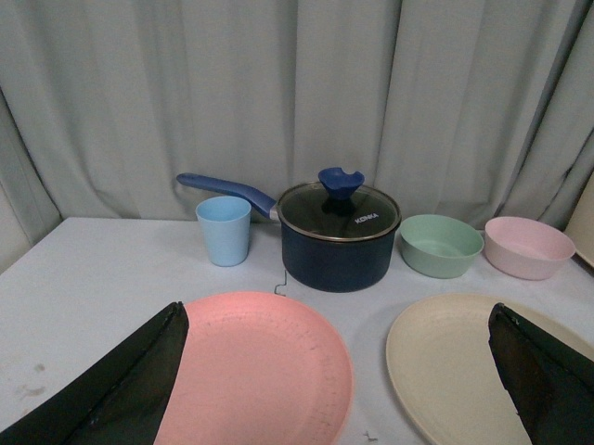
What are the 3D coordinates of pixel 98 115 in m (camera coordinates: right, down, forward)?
(-0.286, -0.163, 0.531)

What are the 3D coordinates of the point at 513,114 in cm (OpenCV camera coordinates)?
(30.5, -16.0, 51.7)

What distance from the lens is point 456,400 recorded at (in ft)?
1.161

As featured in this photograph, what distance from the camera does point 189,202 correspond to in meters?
0.617

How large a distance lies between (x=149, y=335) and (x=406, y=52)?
0.483 metres

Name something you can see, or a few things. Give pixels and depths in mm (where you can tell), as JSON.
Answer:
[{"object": "cream-beige plate", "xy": [455, 366]}, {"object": "pink plate", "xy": [261, 372], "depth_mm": 382}]

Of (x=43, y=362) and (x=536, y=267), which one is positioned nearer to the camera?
(x=43, y=362)

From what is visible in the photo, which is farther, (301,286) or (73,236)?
(73,236)

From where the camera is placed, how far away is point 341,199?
0.495 meters

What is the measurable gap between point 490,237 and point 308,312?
1.041ft

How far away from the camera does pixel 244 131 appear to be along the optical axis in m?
0.537

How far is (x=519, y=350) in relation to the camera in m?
0.086

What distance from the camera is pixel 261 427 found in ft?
1.082

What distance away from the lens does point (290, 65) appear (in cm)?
48.7

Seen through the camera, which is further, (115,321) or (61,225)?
(61,225)

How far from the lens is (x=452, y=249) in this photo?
22.75 inches

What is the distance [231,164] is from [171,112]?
11.2cm

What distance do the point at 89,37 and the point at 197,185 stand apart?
0.235 meters
